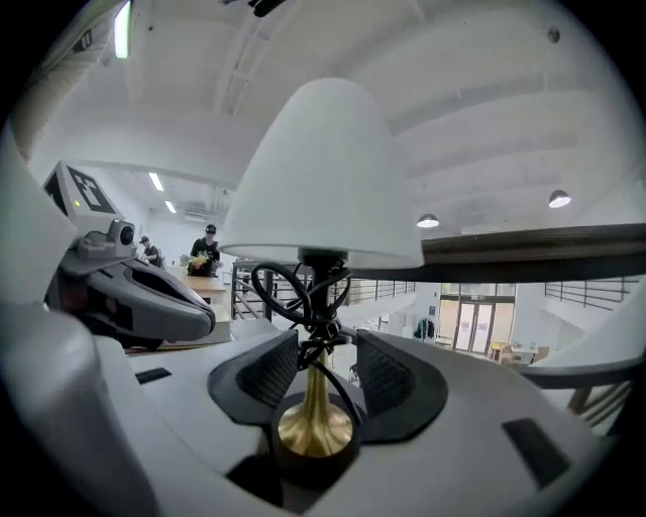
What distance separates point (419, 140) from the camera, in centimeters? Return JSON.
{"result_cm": 258.7}

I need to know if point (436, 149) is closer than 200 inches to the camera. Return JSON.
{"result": true}

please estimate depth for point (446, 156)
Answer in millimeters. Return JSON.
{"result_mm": 2689}

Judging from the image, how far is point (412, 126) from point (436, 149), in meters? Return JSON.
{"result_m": 0.927}

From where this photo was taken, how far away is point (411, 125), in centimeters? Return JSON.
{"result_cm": 226.0}

